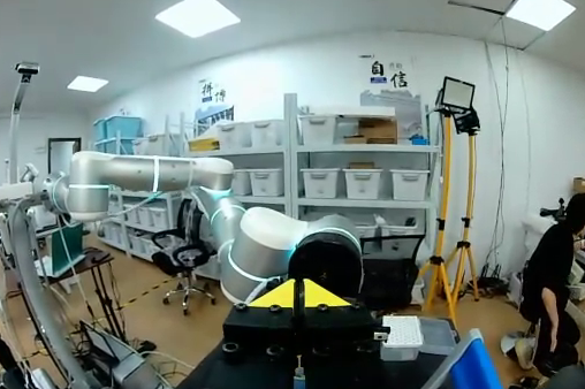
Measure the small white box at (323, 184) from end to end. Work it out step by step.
Actual size ≈ 24.8 cm
Edge pixels: (304, 184), (336, 184)
Size in pixels = 336 − 304 = 32 px
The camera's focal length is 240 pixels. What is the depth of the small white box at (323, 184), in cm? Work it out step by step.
Distance = focal length × actual size / size in pixels = 240 × 24.8 / 32 = 186.0 cm
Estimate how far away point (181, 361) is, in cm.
119.5
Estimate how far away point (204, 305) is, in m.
1.919
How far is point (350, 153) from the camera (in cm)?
218.0
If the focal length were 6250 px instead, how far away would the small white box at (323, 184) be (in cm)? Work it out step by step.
Distance = focal length × actual size / size in pixels = 6250 × 24.8 / 32 = 4843.8 cm
